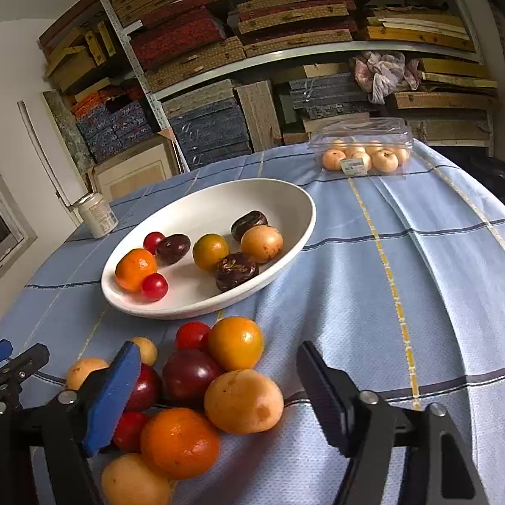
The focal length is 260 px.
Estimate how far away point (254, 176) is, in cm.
45.7
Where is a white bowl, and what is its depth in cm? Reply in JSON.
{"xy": [206, 211], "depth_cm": 37.7}
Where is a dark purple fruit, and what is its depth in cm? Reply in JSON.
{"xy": [173, 247], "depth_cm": 29.5}
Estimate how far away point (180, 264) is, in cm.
29.8
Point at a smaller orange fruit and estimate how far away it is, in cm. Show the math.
Pixel: (137, 264)
Edge pixels: (119, 286), (150, 253)
Size in the image = sqrt((150 - 119)**2 + (286 - 253)**2) = 45 px
Real size ~ 4.7 cm
Distance = focal length * real size / size in the image = 260 * 4.7 / 45 = 27.2 cm
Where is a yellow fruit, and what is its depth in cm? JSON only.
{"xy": [137, 492], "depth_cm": 10.7}
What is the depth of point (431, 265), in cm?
17.4
